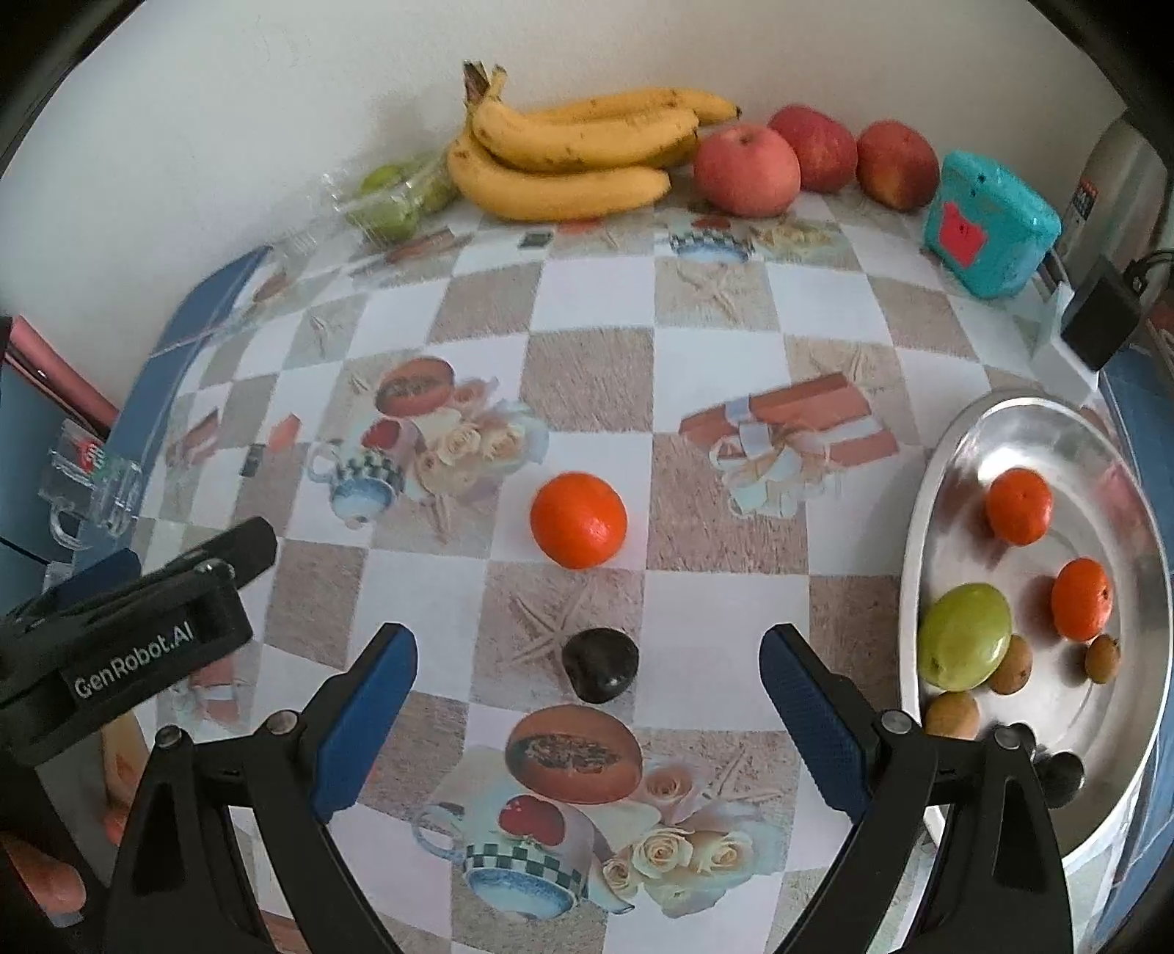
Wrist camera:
From the image, the width of the orange seen at (577, 514) is estimated at 0.03 m.
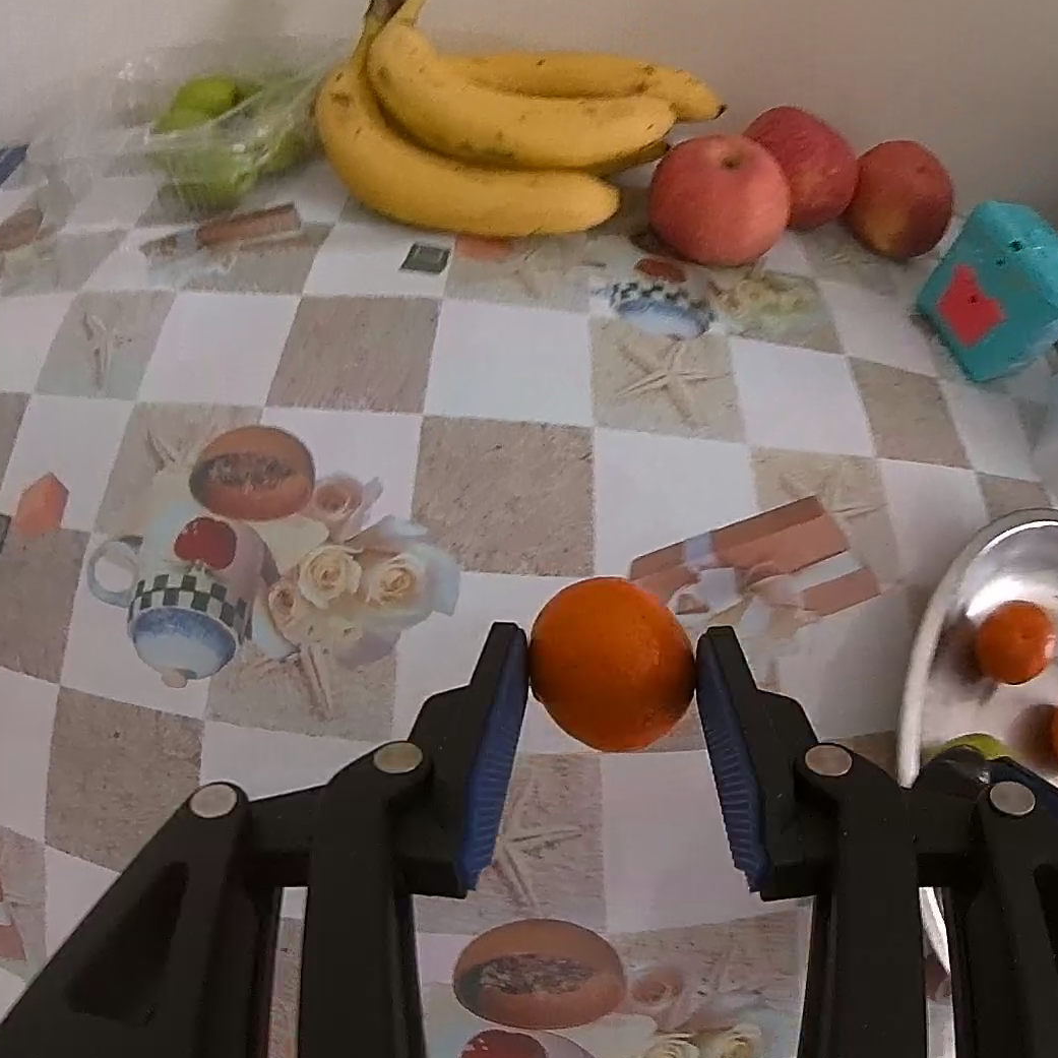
From the image, the width of the tangerine seen at (613, 662) is estimated at 0.03 m.
